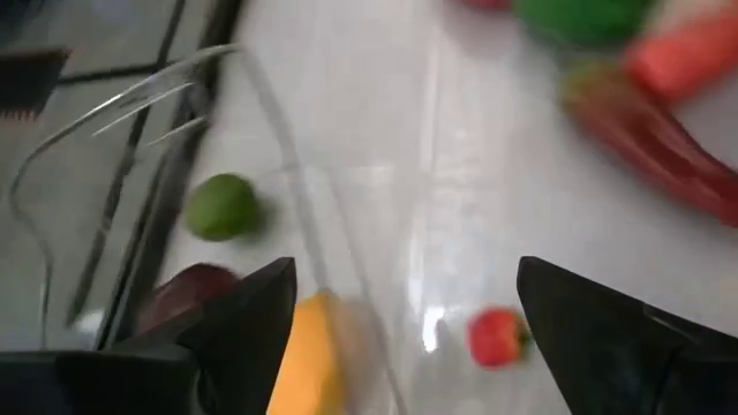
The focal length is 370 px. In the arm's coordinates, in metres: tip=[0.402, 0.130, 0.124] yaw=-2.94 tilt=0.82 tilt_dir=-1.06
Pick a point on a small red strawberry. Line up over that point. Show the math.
Small red strawberry: at (496, 338)
Where the gripper would land: (457, 326)
Error right in the image ≈ 0.022 m
Error up in the image ≈ -0.010 m
Image right, in the arm's axes = (cos(yaw), sin(yaw)) = (cos(-2.94), sin(-2.94)) = (-0.980, -0.200)
Image up, in the arm's axes = (-sin(yaw), cos(yaw)) = (0.200, -0.980)
Move = error right × image right + error up × image up = 0.022 × (-0.980, -0.200) + (-0.010) × (0.200, -0.980) = (-0.024, 0.005) m
New position = tip + move = (0.402, 0.130) + (-0.024, 0.005) = (0.378, 0.135) m
Distance to move = √((-0.024)² + 0.005²) = 0.025 m
Lined up before moving (within 0.02 m)? 0.025 ≥ 0.02, so no
